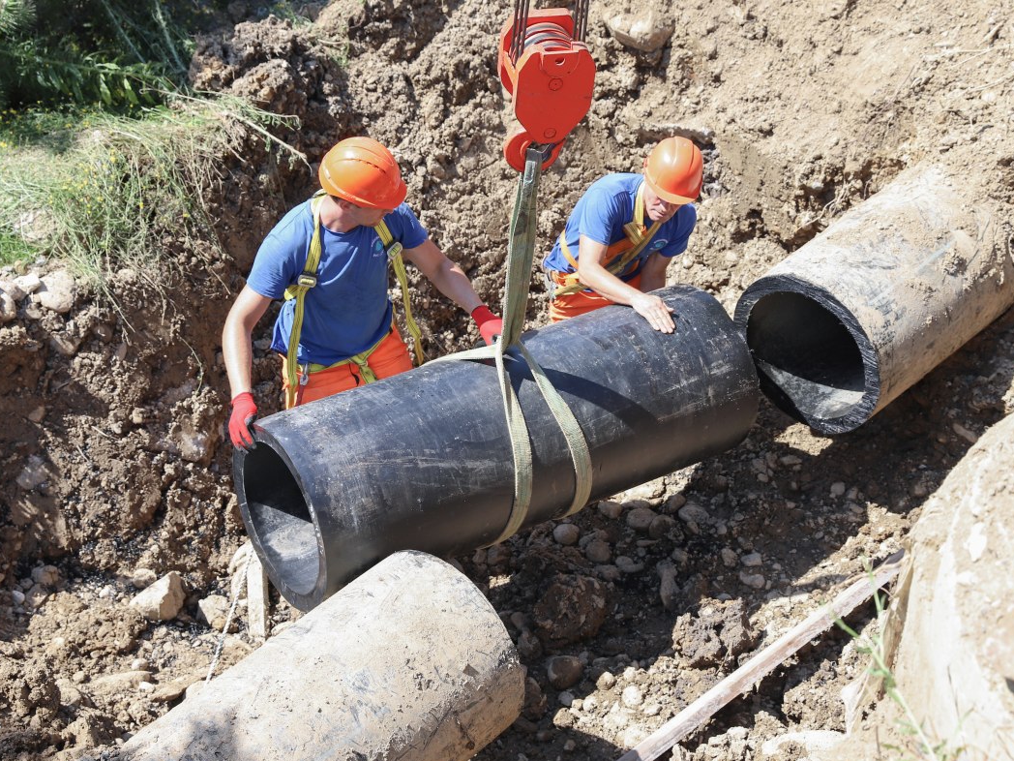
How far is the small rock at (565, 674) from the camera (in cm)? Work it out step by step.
Edges: (546, 668), (584, 668)
True span: about 15.0 cm
Apparent span = 584 - 546 = 38 px
Focal length: about 1040 px
Depth = focal length * true span / apparent span = 1040 * 15.0 / 38 = 410.5 cm
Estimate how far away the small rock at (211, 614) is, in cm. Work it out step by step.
Edges: (217, 594), (217, 630)
True span: about 15.9 cm
Apparent span = 630 - 594 = 36 px
Depth = focal length * true span / apparent span = 1040 * 15.9 / 36 = 459.3 cm
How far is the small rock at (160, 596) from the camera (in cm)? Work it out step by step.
Edges: (130, 607), (178, 574)
True span: about 25.4 cm
Apparent span = sqrt((178 - 130)^2 + (607 - 574)^2) = 58 px
Depth = focal length * true span / apparent span = 1040 * 25.4 / 58 = 455.4 cm
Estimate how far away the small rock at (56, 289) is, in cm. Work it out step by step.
Edges: (61, 269), (61, 314)
True span: about 20.1 cm
Apparent span = 314 - 269 = 45 px
Depth = focal length * true span / apparent span = 1040 * 20.1 / 45 = 464.5 cm
